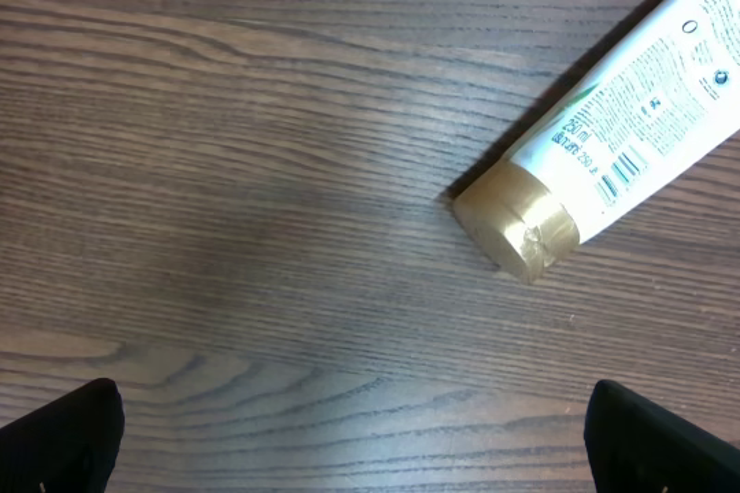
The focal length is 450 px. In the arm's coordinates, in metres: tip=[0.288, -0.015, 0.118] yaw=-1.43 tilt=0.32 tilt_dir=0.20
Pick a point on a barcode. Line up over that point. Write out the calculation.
Barcode: at (614, 184)
Where the gripper would land: (350, 280)
Gap right in the image ≈ 0.102 m
Gap up in the image ≈ 0.048 m
Image right, in the arm's axes = (cos(yaw), sin(yaw)) = (cos(-1.43), sin(-1.43)) = (0.140, -0.990)
Image up, in the arm's axes = (-sin(yaw), cos(yaw)) = (0.990, 0.140)
Move = gap right * image right + gap up * image up = 0.102 * (0.140, -0.990) + 0.048 * (0.990, 0.140) = (0.062, -0.094) m
Target = tip + move = (0.288, -0.015) + (0.062, -0.094) = (0.350, -0.109) m
Length of the move = sqrt(0.062^2 + (-0.094)^2) = 0.113 m
Already lined up (within 0.02 m)? 0.113 >= 0.02, so no
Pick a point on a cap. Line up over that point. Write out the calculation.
Cap: at (511, 214)
Where the gripper would land: (350, 280)
Gap right in the image ≈ 0.063 m
Gap up in the image ≈ 0.037 m
Image right, in the arm's axes = (cos(yaw), sin(yaw)) = (cos(-1.43), sin(-1.43)) = (0.140, -0.990)
Image up, in the arm's axes = (-sin(yaw), cos(yaw)) = (0.990, 0.140)
Move = gap right * image right + gap up * image up = 0.063 * (0.140, -0.990) + 0.037 * (0.990, 0.140) = (0.045, -0.057) m
Target = tip + move = (0.288, -0.015) + (0.045, -0.057) = (0.333, -0.072) m
Length of the move = sqrt(0.045^2 + (-0.057)^2) = 0.073 m
Already lined up (within 0.02 m)? 0.073 >= 0.02, so no
